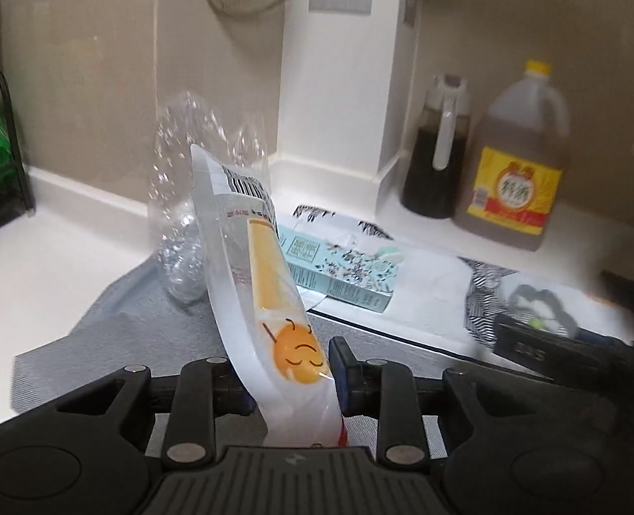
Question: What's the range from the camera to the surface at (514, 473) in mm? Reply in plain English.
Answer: It's about 51 mm away.

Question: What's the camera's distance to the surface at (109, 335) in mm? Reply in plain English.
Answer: Its depth is about 259 mm.

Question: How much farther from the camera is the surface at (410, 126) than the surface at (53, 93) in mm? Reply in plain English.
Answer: The surface at (410, 126) is 224 mm farther back.

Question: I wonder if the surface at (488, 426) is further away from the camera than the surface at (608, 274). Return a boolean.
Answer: false

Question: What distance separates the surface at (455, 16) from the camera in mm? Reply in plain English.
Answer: 455 mm.

